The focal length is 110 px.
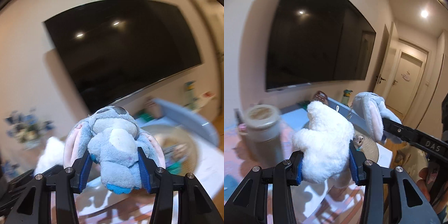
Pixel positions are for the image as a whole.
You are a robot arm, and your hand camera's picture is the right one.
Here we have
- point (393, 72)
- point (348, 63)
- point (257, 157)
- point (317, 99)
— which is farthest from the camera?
point (393, 72)

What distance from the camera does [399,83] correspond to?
3107 mm

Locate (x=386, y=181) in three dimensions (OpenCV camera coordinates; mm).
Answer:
(41, 53, 63)

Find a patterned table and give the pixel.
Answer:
(225, 151)

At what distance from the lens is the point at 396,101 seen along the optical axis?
11.038 feet

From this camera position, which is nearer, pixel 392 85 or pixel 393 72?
pixel 393 72

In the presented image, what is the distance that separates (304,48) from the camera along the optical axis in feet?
1.15

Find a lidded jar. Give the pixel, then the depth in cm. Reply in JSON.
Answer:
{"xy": [263, 124], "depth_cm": 12.3}

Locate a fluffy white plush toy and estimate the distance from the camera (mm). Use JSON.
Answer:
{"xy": [325, 141], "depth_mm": 90}

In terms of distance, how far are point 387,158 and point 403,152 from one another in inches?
45.37

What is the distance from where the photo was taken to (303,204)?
0.15m

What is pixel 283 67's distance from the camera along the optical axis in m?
0.32

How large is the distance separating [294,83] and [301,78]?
37mm

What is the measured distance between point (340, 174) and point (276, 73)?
0.36 meters

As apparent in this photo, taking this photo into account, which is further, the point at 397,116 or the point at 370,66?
the point at 397,116

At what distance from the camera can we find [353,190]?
0.804 ft

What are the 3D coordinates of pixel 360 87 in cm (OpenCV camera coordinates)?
(33.1, -32.5, 137.0)

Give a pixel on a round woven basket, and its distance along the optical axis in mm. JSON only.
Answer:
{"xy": [369, 148], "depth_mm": 380}

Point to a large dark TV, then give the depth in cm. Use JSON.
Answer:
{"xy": [318, 44], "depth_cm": 39.1}

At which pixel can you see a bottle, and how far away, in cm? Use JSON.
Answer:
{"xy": [346, 96], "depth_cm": 92.9}

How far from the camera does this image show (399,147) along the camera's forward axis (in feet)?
5.87

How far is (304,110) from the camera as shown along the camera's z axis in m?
0.56

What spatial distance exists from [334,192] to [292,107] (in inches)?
18.87
